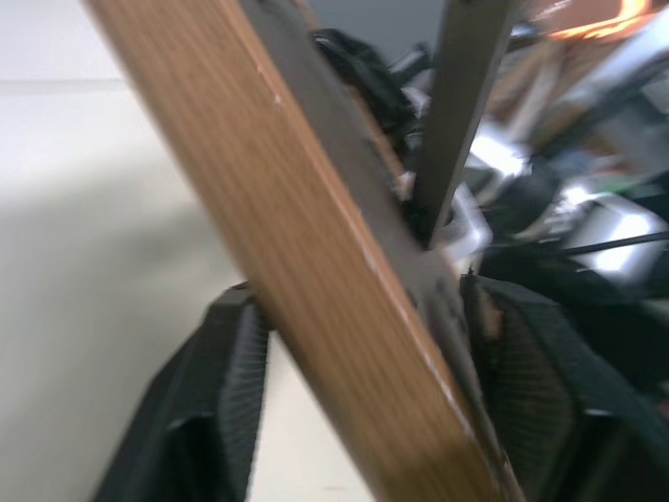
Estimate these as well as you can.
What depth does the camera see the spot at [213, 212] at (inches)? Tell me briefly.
From the viewpoint of this photo, the spot at [213, 212] is 3.0 in away.
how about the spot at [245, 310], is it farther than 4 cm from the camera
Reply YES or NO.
YES
